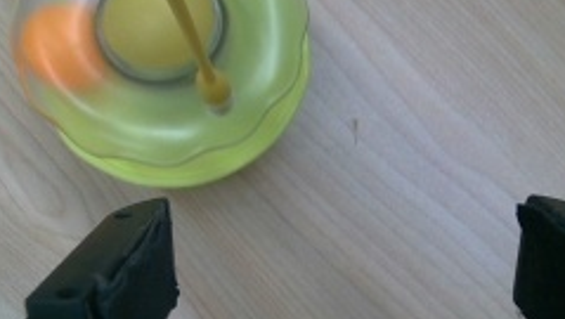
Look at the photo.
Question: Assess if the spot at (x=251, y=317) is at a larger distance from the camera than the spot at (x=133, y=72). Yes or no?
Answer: Yes.

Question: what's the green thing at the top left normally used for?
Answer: it looks like a bowl or dish, normally used for holding food.

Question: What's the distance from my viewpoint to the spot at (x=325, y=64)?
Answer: About 8.3 inches.

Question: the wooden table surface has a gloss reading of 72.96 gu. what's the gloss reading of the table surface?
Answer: 72.96 gu

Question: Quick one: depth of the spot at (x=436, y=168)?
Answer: 8.1 inches or so.

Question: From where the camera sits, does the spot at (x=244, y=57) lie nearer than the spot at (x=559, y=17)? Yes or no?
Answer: Yes.

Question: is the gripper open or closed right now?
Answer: it's open, with its two dark fingers spread well apart.

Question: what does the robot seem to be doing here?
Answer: it seems to be working around a covered bowl, maybe to move it or its lid, but the exact task isn't clear.

